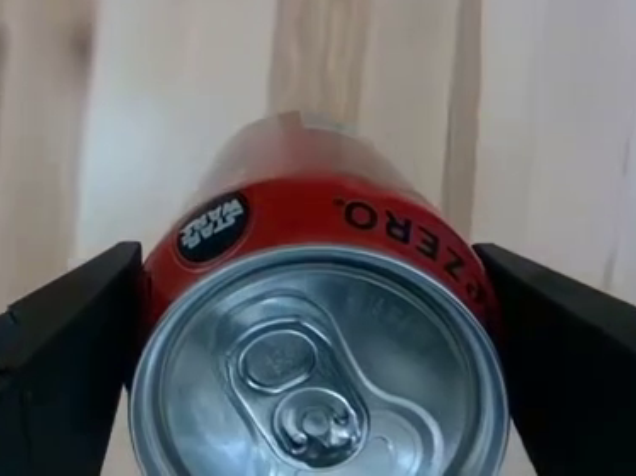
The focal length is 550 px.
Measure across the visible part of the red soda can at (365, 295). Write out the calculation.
Physical size: about 5.2 cm
Edge pixels: (150, 295), (492, 295)
Apparent size = 492 - 150 = 342 px
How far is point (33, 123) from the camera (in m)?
0.27
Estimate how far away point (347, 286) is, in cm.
7.7
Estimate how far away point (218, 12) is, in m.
0.27
